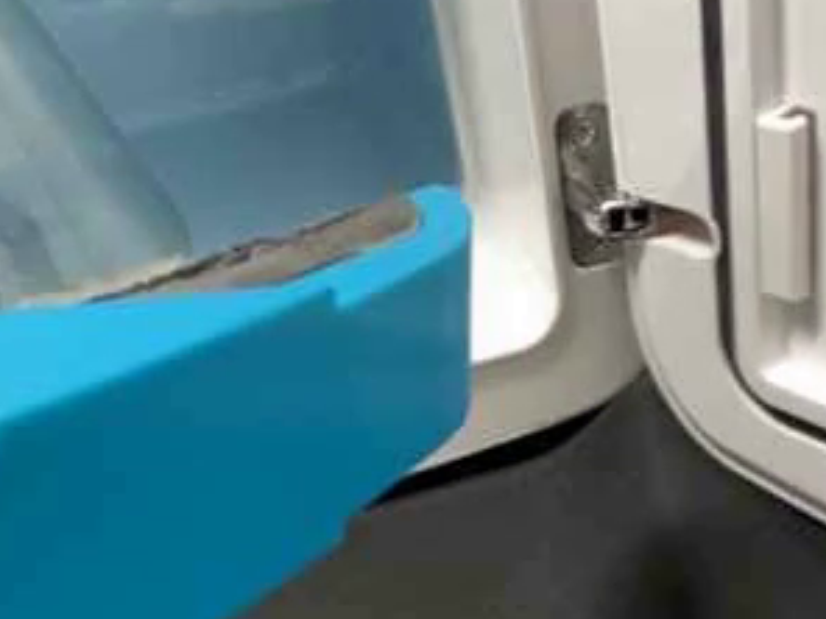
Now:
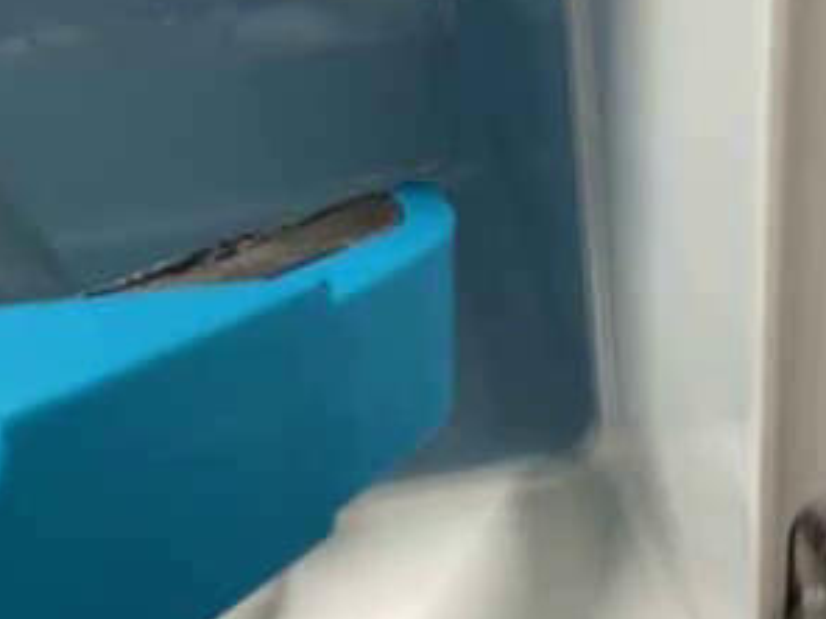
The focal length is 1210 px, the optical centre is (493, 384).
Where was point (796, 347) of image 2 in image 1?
[537, 2]
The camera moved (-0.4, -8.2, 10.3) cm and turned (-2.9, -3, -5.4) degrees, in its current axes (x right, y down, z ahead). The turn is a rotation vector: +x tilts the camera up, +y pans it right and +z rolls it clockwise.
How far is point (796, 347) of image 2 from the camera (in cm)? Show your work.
In image 1: (537, 2)
Lens distortion: small
With the camera's turn undone = (537, 2) rotated by (2.9, 3, 5.4) degrees = (641, -59)
Shift in y = -59 - 347 = -406 px
Pixels from centre = -59 - 384 = -443 px
Depth = (focal length * move down - pixels from centre * move ahead) / shift = (1210 * (-8.2) - (-443) * 10.3) / (-406) = (-9922 - (-4562.9)) / (-406) = -5359.1 / (-406) = 13.2 cm
